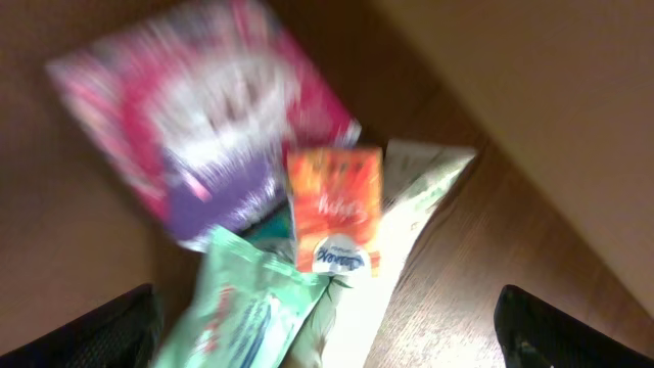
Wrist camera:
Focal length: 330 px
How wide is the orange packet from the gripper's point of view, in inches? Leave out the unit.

1.9

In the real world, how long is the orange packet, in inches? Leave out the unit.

2.8

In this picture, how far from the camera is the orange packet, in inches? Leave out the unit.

6.8

